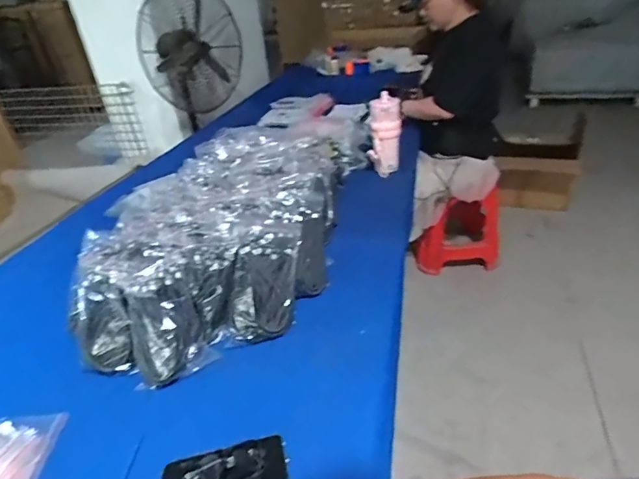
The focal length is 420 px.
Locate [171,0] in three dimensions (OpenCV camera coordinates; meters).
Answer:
(-0.598, -0.964, 1.696)

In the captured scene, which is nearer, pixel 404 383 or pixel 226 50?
pixel 404 383

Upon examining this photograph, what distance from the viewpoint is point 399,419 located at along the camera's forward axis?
1408 millimetres

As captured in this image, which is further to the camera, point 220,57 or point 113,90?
point 113,90

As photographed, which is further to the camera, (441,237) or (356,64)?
(356,64)

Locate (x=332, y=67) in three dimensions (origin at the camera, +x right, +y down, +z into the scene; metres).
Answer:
(0.073, -1.000, 2.441)

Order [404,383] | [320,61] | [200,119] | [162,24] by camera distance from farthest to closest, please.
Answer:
1. [320,61]
2. [200,119]
3. [162,24]
4. [404,383]

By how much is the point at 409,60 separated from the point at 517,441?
197.7 cm

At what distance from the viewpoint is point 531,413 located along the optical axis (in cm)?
136.2

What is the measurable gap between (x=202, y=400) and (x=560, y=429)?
1.15 meters

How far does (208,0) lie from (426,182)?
1.18 meters

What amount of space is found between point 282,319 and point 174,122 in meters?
1.74

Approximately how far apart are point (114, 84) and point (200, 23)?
694 mm

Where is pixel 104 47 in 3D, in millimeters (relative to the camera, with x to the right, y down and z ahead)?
(-1094, -979, 2140)

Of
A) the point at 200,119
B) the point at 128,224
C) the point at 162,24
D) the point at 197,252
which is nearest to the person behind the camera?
the point at 197,252

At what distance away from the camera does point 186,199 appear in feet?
2.92

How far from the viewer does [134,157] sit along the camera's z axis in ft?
7.70

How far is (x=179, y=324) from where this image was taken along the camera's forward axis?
67.4cm

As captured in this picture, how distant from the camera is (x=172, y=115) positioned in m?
2.16

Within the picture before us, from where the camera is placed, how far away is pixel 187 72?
1.85m

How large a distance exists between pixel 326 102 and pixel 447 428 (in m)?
1.32

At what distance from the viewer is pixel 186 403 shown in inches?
33.85

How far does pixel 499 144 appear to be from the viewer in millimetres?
2104
